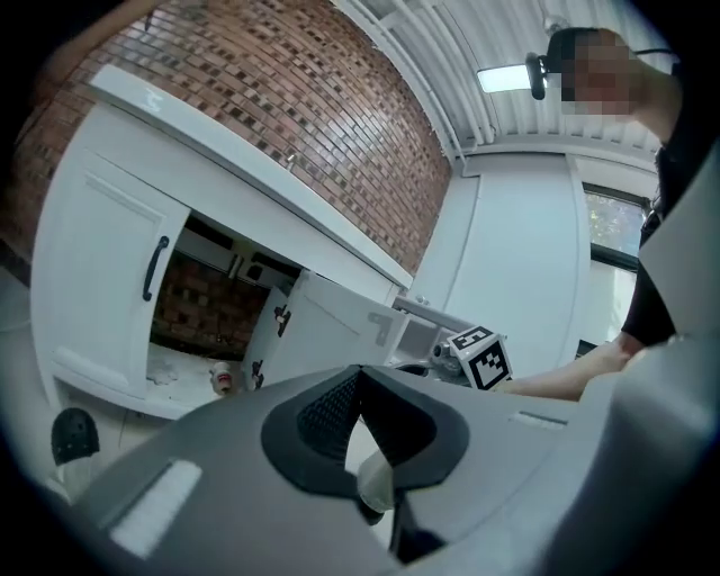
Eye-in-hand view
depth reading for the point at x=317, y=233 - 382 millimetres
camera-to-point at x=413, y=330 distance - 1373 millimetres
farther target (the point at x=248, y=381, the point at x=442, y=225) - the point at x=442, y=225
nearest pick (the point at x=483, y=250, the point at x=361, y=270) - the point at x=361, y=270
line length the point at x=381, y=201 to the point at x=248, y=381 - 1206 millimetres
